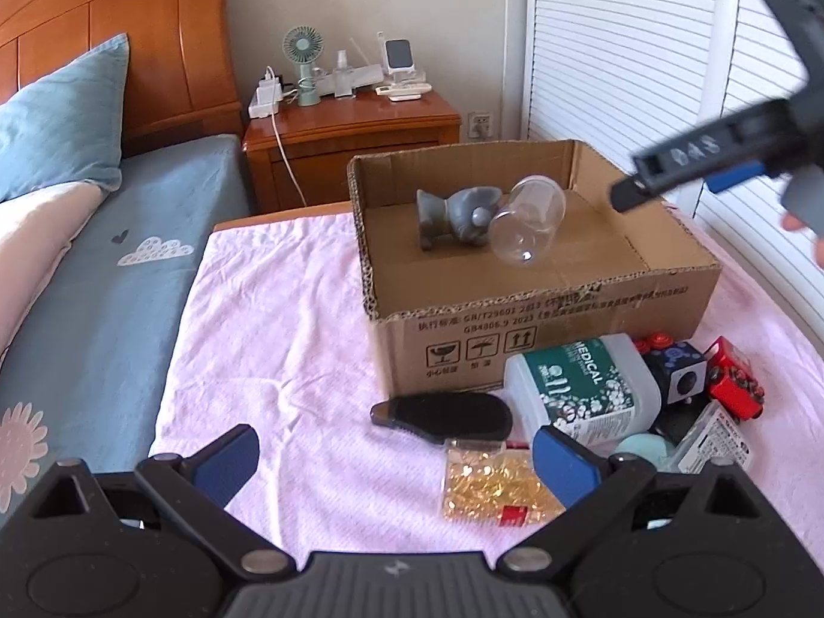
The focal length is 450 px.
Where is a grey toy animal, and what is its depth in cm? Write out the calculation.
Pixel: (466, 214)
Edges: (459, 191), (462, 242)
Apparent span = √((462 − 459)² + (242 − 191)²) = 51 px
Physical span ≈ 4.4 cm
Depth = focal length × physical span / apparent span = 450 × 4.4 / 51 = 38.8 cm
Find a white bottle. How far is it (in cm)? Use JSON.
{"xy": [592, 388], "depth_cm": 23.9}
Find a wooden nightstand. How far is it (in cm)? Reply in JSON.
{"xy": [322, 136], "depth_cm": 87.4}
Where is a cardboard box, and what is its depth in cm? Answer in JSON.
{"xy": [449, 309], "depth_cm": 24.0}
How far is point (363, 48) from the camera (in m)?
1.090
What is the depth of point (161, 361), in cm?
44.5
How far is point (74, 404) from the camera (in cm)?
39.5
